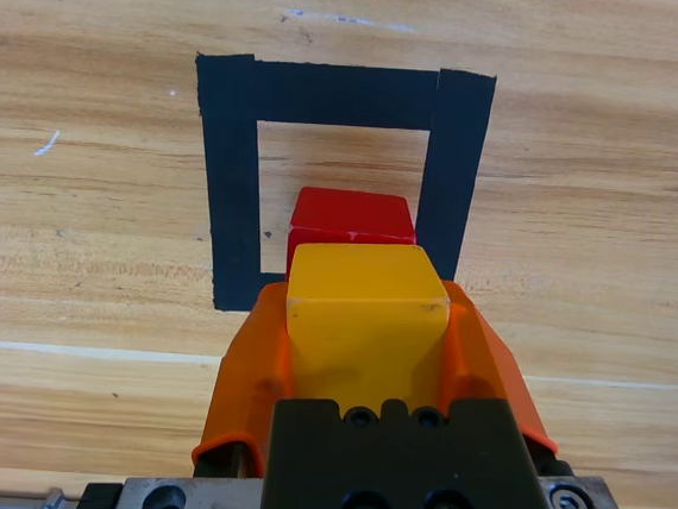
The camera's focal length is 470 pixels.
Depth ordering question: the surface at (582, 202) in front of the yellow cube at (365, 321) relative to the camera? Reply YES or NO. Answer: NO
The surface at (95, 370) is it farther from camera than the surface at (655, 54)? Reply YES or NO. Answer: YES
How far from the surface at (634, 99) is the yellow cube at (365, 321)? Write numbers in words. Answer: thirteen centimetres
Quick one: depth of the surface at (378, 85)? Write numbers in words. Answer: sixteen centimetres
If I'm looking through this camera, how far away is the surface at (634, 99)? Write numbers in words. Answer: sixteen centimetres
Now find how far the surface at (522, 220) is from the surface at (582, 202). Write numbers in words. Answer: two centimetres
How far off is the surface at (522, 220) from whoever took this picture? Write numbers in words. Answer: eighteen centimetres
